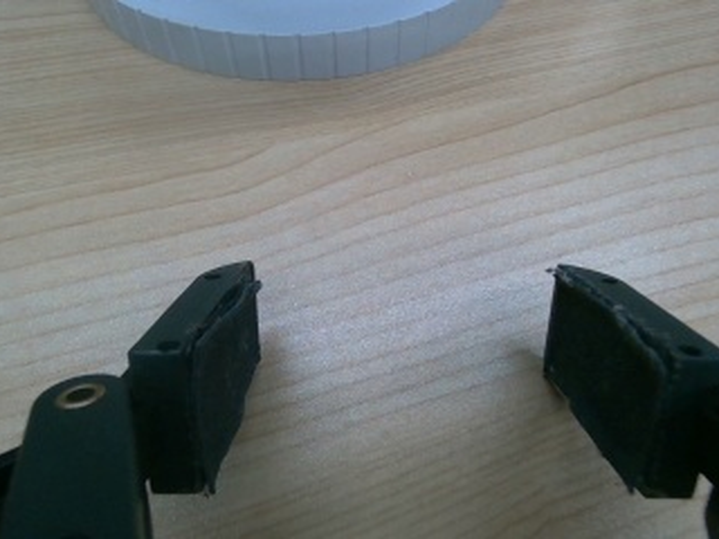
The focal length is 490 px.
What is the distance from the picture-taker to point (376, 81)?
0.497 ft

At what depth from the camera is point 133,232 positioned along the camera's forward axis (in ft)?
0.403

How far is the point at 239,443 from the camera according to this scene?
0.321 feet

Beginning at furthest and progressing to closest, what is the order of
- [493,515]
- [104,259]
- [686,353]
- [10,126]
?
[10,126] → [104,259] → [493,515] → [686,353]

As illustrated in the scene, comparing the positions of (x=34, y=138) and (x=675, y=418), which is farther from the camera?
(x=34, y=138)

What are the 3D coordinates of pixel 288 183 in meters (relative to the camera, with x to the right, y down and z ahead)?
(-0.019, -0.023, 0.131)

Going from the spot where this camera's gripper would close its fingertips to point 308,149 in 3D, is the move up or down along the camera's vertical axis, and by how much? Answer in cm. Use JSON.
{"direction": "up", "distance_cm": 4.1}

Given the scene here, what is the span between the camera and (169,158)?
0.135 metres

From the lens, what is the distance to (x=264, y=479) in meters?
0.094

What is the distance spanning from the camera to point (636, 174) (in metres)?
0.134

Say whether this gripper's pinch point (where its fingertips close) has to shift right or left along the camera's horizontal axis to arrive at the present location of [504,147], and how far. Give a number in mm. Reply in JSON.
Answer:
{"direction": "right", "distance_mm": 32}

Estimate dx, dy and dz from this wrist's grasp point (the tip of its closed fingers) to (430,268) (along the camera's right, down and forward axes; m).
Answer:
(0.008, -0.008, 0.005)

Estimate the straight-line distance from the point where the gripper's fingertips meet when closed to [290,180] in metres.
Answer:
0.046

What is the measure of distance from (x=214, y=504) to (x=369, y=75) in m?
0.126

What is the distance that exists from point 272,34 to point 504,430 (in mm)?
121

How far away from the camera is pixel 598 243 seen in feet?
0.401

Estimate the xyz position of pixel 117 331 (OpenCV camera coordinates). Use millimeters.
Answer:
(-55, 14, 109)

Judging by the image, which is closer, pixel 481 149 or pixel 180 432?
pixel 180 432

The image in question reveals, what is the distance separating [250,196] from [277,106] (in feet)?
0.112

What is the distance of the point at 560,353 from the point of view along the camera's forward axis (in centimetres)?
9.0

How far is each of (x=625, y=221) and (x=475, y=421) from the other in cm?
6.8

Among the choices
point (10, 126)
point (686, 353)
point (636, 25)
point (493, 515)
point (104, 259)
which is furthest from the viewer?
point (636, 25)

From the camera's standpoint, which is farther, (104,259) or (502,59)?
(502,59)

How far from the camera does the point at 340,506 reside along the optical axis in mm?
92

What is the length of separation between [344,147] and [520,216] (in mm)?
51

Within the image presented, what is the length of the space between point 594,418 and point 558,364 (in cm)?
1.7

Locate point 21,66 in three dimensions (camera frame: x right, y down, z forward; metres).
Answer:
(-0.108, -0.065, 0.154)
